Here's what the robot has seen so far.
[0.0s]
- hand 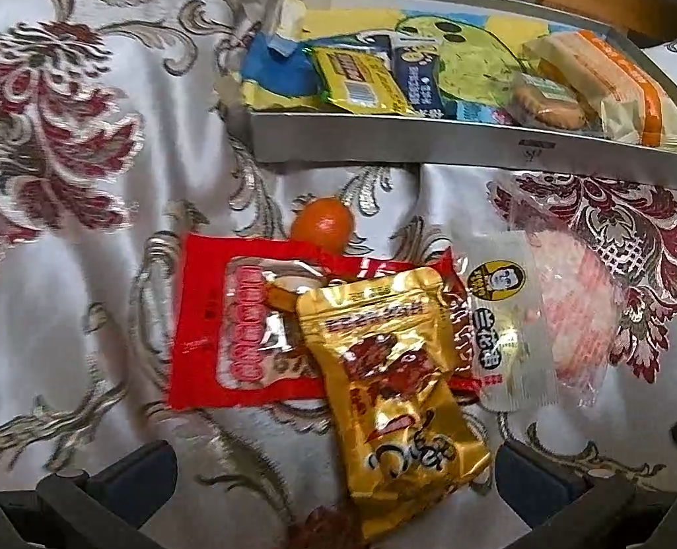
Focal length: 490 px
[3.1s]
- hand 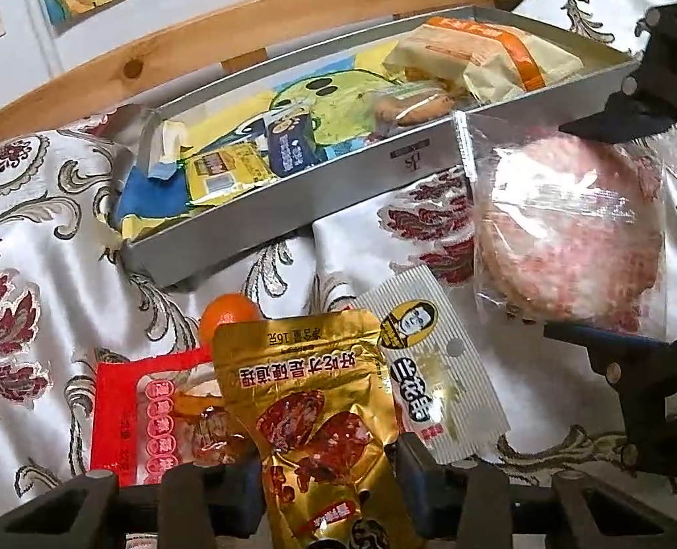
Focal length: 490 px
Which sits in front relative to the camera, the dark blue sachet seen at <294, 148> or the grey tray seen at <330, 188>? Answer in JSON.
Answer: {"result": "grey tray"}
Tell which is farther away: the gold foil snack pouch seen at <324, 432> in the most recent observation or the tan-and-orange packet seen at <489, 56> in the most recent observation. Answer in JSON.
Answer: {"result": "tan-and-orange packet"}
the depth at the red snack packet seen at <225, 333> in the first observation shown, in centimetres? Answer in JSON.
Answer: {"result_cm": 20.8}
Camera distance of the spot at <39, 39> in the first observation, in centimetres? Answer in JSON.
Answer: {"result_cm": 23.0}
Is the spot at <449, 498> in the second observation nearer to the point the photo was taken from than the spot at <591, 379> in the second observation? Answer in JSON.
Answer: {"result": true}
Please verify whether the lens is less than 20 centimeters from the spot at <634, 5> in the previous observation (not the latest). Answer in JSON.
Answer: {"result": false}
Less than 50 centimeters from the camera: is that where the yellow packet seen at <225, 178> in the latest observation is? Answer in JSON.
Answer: {"result": true}
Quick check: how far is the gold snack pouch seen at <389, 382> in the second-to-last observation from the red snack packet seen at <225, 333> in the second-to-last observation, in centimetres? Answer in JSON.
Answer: {"result_cm": 7.3}
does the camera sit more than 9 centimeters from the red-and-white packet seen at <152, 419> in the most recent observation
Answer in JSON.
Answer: {"result": true}
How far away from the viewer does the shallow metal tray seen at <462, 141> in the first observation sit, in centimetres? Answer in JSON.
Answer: {"result_cm": 27.7}
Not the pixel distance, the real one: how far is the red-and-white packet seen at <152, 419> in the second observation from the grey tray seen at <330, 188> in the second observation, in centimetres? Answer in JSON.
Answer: {"result_cm": 15.6}
